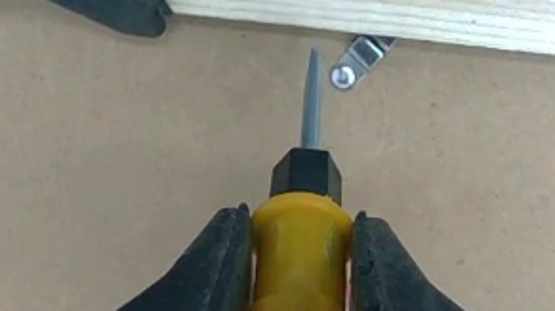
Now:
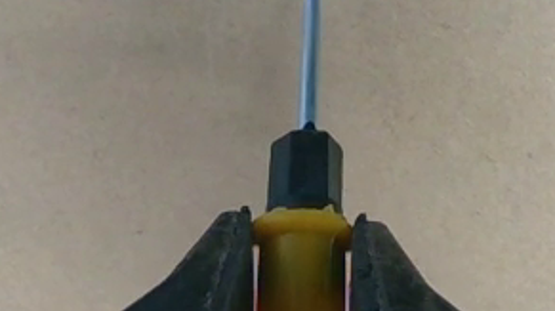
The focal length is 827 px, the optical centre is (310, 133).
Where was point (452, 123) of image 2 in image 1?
out of view
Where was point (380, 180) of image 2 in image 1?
out of view
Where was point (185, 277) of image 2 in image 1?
on the gripper
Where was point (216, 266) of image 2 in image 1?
on the gripper
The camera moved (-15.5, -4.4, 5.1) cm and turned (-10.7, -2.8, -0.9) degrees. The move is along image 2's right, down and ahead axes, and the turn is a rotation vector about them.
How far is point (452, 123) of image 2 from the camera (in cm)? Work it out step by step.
Same point in image 1: out of view, so can't triangulate
Estimated depth ≈ 18.8 cm
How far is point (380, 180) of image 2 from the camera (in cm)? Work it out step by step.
Same point in image 1: out of view, so can't triangulate
Estimated depth ≈ 19.7 cm
